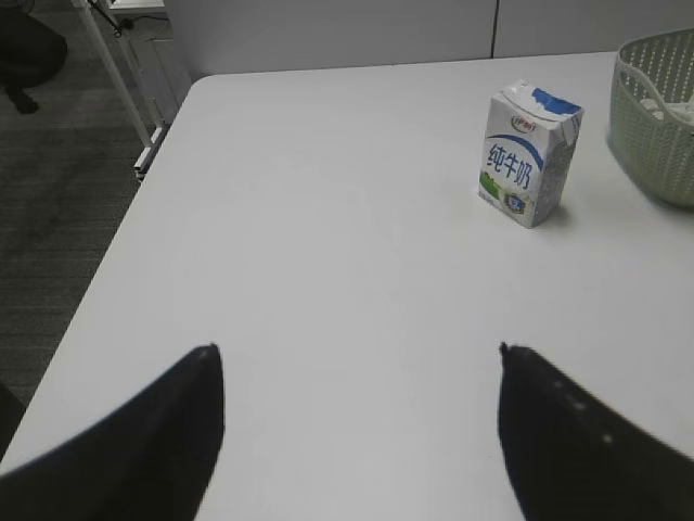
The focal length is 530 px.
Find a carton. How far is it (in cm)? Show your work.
Position in the image: (531, 136)
Edges: (507, 213), (542, 90)
Apparent size = sqrt((542 - 507)^2 + (213 - 90)^2) = 128 px
Physical size ≈ 10.6 cm
Distance = focal length * physical size / apparent size = 530 * 10.6 / 128 = 43.9 cm
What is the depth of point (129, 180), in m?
1.670
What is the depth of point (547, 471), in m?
0.094
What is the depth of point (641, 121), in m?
0.438
